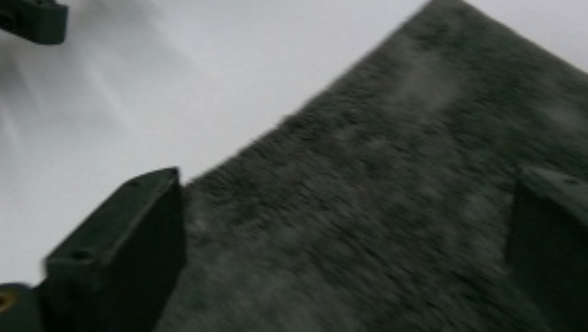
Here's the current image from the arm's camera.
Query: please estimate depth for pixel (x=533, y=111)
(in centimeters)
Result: 16 centimeters
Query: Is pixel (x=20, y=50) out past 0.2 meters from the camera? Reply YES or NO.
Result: YES
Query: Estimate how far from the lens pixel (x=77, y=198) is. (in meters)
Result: 0.23 meters
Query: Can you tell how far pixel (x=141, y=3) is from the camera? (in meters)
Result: 0.32 meters
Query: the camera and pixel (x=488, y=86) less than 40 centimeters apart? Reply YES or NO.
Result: YES
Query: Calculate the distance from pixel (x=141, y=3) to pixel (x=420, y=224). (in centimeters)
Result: 26 centimeters
